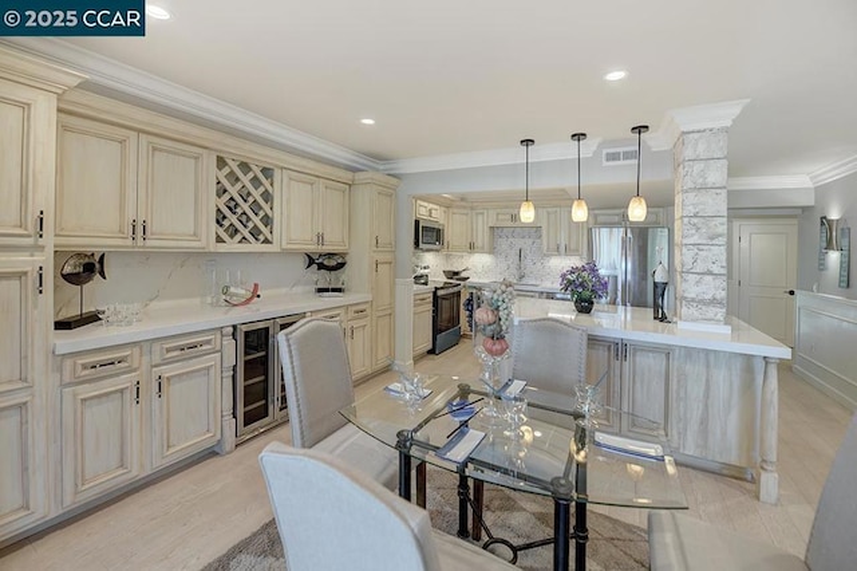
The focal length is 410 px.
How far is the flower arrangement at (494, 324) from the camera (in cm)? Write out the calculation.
Opposite edges: (498, 282), (493, 358)
True size ≈ 37.0 cm
Size in pixels = sqrt((498 - 493)^2 + (358 - 282)^2) = 76 px
Depth = focal length * true size / size in pixels = 410 * 37.0 / 76 = 199.6 cm
